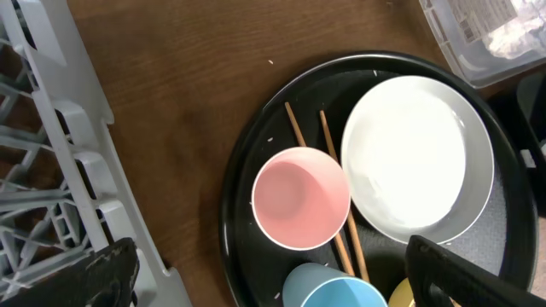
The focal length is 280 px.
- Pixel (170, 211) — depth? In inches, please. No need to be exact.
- 11 in
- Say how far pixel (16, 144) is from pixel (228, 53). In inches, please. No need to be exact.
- 8 in
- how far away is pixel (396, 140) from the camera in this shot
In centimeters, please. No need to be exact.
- 32 cm
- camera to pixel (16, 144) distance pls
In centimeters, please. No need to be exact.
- 22 cm
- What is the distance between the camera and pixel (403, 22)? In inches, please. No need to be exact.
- 14 in
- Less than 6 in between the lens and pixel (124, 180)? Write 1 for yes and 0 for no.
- 0
